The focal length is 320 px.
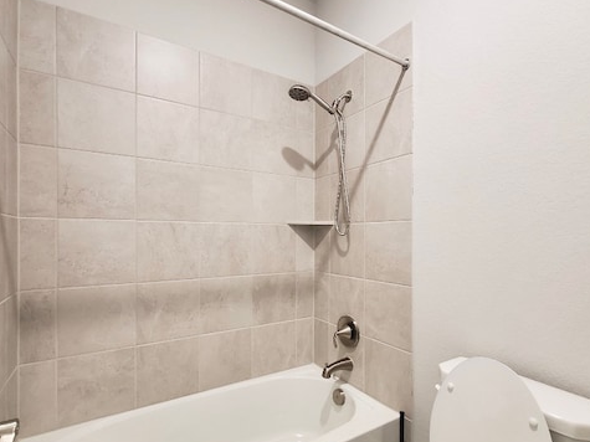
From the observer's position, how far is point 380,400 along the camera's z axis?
1345 millimetres

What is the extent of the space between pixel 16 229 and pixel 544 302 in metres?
1.73

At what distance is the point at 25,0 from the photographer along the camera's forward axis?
1.26 metres

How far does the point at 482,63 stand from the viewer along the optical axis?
105 centimetres

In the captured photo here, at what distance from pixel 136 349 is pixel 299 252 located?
2.94 ft

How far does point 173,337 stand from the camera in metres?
1.43

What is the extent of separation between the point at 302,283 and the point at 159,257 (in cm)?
75

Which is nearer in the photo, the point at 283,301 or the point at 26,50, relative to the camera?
the point at 26,50

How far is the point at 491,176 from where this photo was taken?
100 centimetres

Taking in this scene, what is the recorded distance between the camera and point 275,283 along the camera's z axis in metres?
1.69

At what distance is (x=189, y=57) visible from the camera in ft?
5.03

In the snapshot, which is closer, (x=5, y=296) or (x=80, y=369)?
(x=5, y=296)

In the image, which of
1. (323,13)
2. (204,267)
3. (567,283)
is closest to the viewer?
(567,283)

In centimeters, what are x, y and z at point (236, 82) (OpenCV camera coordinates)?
(-28, -67, 165)

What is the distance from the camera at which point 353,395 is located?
142cm

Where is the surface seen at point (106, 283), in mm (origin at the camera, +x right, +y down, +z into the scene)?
(-764, 262, 1320)

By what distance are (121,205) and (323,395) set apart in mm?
1301

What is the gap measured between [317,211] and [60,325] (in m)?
1.26

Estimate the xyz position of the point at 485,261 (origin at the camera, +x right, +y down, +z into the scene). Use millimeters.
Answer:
(619, 135, 1001)

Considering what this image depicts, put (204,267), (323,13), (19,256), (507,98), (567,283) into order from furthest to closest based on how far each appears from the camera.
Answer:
(323,13), (204,267), (19,256), (507,98), (567,283)

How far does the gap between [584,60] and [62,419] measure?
6.75ft

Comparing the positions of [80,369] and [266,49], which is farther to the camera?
[266,49]

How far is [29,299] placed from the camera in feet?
3.94
